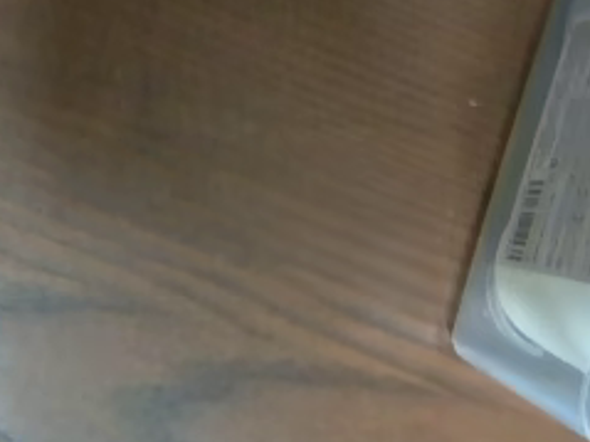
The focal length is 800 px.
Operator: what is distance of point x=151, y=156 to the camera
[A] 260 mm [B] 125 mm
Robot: A
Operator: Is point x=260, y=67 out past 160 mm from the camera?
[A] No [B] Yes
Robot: B
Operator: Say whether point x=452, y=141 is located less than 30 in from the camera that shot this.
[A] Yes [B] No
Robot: A
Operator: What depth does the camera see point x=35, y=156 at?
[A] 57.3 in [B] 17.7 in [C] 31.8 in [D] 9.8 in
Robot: D
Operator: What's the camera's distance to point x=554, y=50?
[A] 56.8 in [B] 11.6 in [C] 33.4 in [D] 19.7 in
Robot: B
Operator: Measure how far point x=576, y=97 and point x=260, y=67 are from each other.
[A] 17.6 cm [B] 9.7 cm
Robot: B
